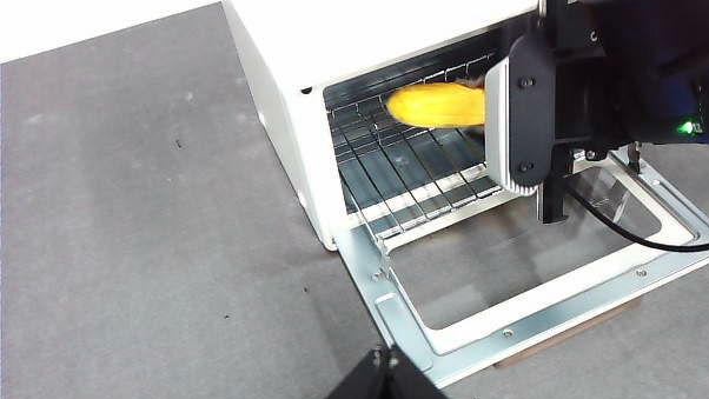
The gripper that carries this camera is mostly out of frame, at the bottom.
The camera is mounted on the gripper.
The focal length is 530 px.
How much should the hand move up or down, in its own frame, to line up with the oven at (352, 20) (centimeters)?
up: 9.2 cm

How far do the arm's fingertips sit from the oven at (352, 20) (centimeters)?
30.4 cm

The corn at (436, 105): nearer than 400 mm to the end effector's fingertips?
yes

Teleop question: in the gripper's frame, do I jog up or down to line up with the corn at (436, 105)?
up

